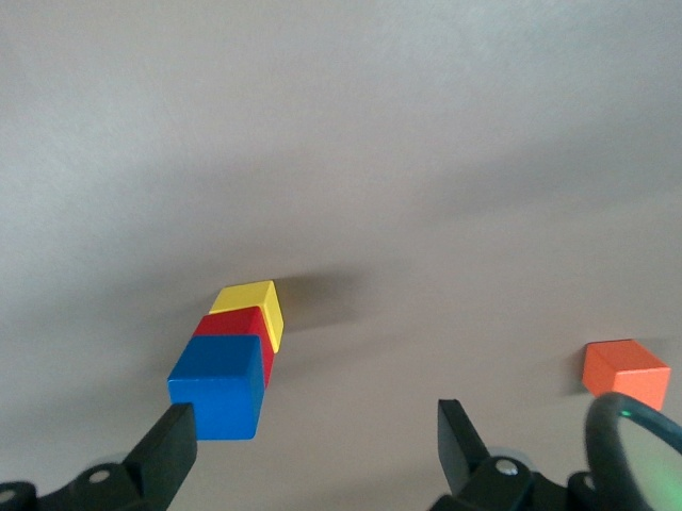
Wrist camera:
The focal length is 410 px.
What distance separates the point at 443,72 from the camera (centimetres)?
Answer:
Approx. 32.4 centimetres
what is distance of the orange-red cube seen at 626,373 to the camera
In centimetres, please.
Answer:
Approx. 37.5 centimetres
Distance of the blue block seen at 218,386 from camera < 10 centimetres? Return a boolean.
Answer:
False
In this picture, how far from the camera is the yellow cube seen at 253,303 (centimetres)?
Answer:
Approx. 34.4 centimetres
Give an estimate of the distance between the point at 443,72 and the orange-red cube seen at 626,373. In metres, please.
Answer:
Approx. 0.314 metres
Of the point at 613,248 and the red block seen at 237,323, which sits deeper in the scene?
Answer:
The point at 613,248
